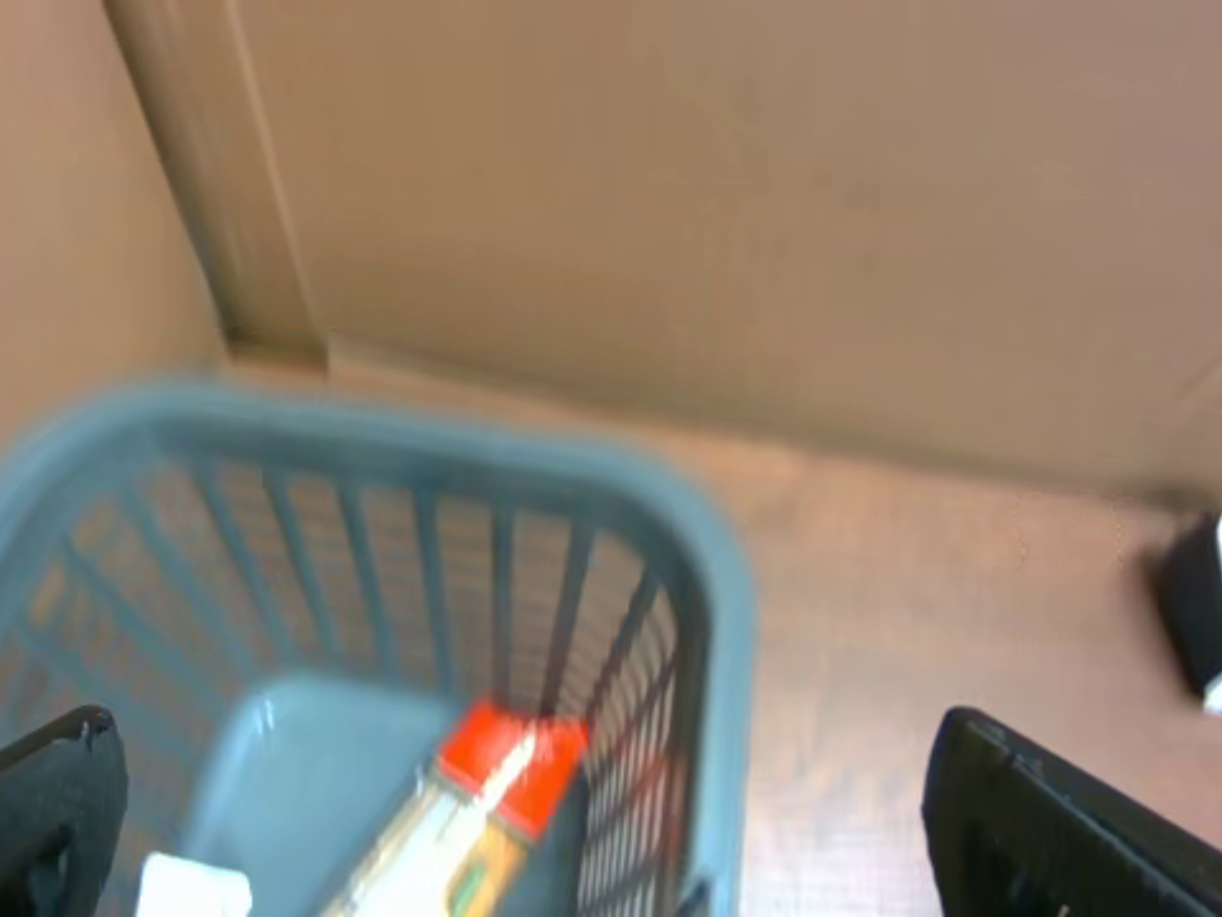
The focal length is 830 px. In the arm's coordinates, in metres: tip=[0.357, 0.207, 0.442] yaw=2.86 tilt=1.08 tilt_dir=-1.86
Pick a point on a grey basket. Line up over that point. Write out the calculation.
Grey basket: pixel (714, 587)
Going straight down, the gripper lands: below the image
Gap right in the image: about 0.077 m
Gap up in the image: about 0.112 m
Image right, in the arm's axes = (cos(yaw), sin(yaw)) = (cos(2.86), sin(2.86)) = (-0.961, 0.278)
Image up, in the arm's axes = (-sin(yaw), cos(yaw)) = (-0.278, -0.961)
Move = gap right * image right + gap up * image up = 0.077 * (-0.961, 0.278) + 0.112 * (-0.278, -0.961) = (-0.105, -0.086) m
Target = tip + move = (0.357, 0.207) + (-0.105, -0.086) = (0.252, 0.121) m
Distance to move = sqrt((-0.105)^2 + (-0.086)^2) = 0.136 m
Lined up already (within 0.02 m)? 0.136 >= 0.02, so no
